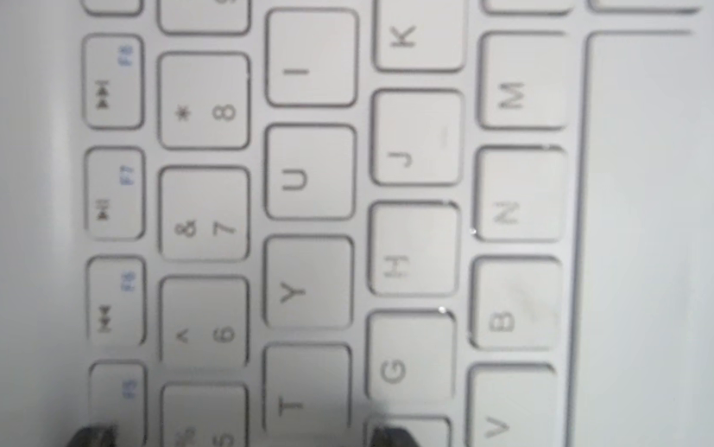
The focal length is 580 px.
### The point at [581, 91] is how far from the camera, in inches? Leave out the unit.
4.0

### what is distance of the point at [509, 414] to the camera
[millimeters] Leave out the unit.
110

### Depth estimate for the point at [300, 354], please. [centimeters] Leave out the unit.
10.0

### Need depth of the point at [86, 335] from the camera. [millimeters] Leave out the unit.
92

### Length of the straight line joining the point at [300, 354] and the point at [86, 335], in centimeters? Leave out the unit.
3.5

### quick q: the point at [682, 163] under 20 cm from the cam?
yes

